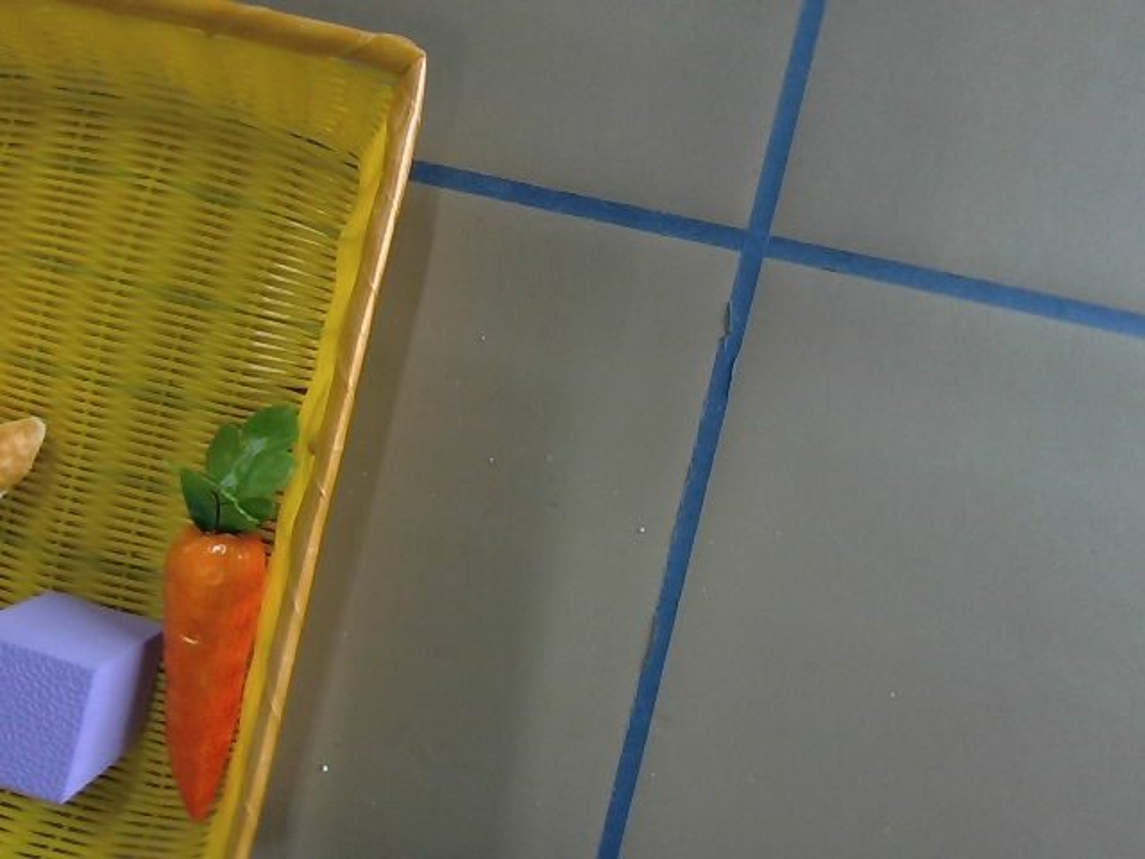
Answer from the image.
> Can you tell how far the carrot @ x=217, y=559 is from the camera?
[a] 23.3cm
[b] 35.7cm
b
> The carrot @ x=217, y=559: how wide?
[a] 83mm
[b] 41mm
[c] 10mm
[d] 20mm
b
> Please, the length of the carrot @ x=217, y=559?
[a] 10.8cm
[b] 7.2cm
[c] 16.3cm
c
